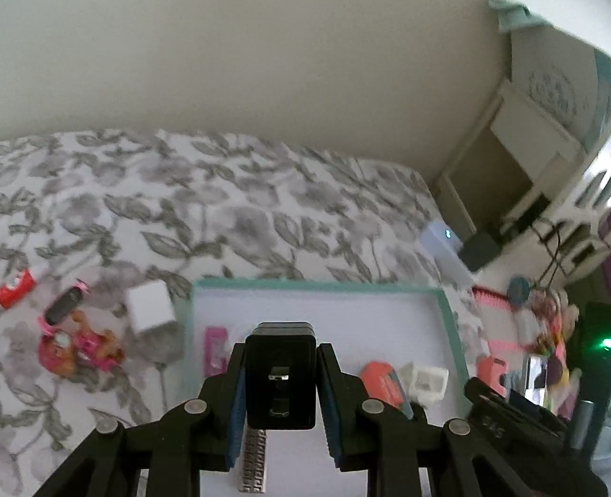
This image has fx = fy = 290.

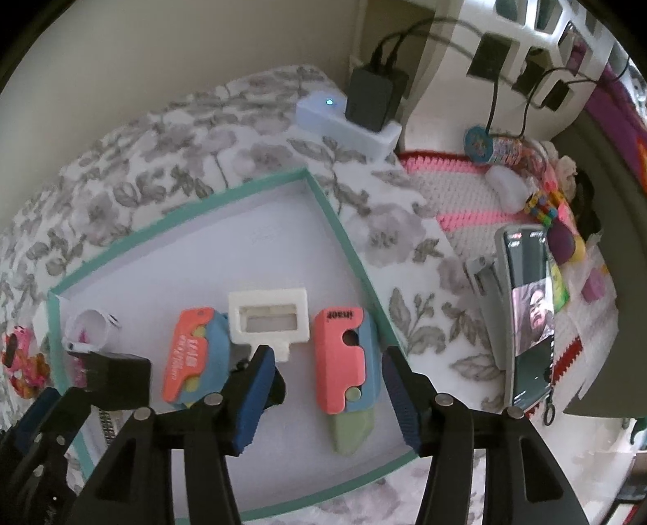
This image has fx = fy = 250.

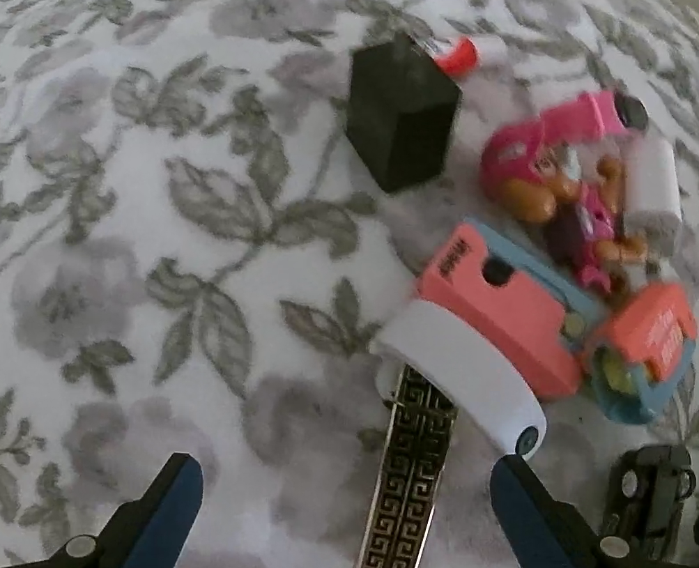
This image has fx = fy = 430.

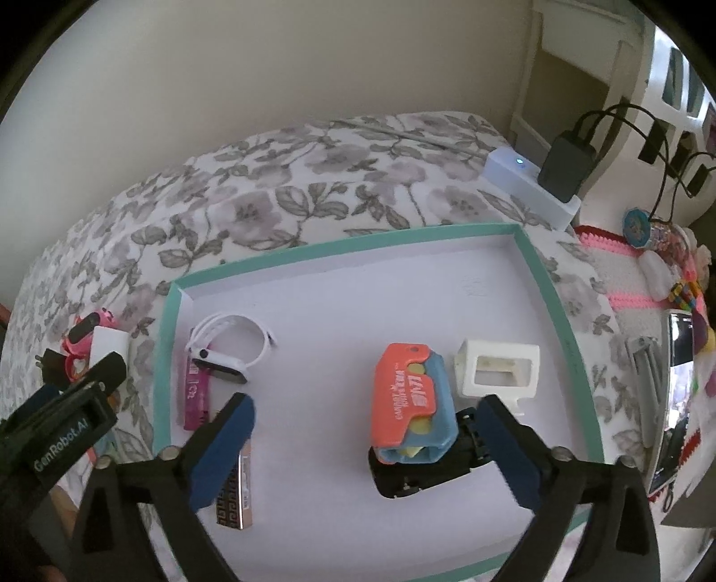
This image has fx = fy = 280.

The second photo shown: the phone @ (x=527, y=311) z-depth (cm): 15.2
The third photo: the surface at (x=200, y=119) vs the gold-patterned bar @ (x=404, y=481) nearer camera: gold-patterned bar @ (x=404, y=481)
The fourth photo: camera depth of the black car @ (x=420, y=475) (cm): 12.9
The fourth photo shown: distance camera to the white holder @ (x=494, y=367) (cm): 16.6
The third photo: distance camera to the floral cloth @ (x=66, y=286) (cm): 16.6
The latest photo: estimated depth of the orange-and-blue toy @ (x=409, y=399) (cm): 13.2
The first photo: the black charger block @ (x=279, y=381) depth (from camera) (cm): 9.6
